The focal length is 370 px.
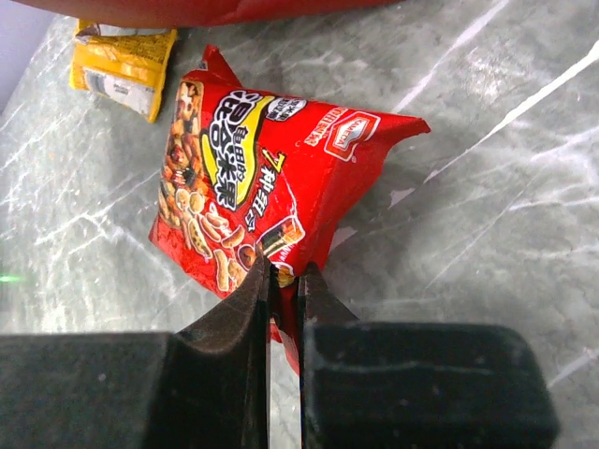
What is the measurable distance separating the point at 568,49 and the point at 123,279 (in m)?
0.275

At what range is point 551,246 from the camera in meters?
0.114

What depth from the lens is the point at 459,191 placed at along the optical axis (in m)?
0.134

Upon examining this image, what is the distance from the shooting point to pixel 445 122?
141 millimetres

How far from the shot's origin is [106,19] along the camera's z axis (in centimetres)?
19.7

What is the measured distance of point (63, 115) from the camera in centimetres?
39.4

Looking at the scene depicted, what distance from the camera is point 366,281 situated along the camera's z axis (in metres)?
0.149

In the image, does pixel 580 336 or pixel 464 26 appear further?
pixel 464 26

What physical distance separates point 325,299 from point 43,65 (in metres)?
0.555

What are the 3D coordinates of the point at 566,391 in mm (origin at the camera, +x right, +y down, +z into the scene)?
(75, 49, 105)

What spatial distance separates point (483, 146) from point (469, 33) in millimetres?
48

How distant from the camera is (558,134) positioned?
0.387 ft

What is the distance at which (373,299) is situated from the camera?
14.6 cm

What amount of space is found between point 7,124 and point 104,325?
0.656 metres

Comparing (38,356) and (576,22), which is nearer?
(38,356)

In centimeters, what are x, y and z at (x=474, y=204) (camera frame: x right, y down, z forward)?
(5.9, -0.6, 13.0)

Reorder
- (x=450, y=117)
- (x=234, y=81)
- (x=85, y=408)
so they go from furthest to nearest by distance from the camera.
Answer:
(x=234, y=81), (x=450, y=117), (x=85, y=408)

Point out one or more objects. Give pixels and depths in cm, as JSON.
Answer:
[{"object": "red crinkly snack packet", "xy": [253, 178], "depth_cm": 13.9}]
